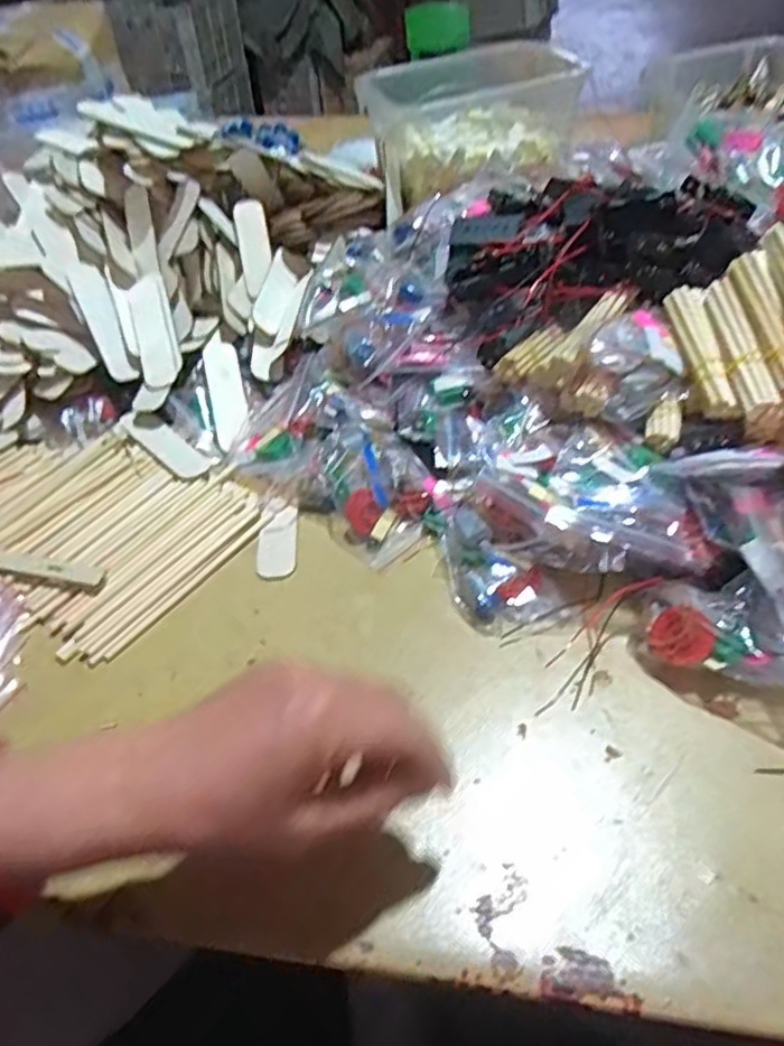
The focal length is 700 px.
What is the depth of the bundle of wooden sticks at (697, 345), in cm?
43.7
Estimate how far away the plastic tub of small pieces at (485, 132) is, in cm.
80.7
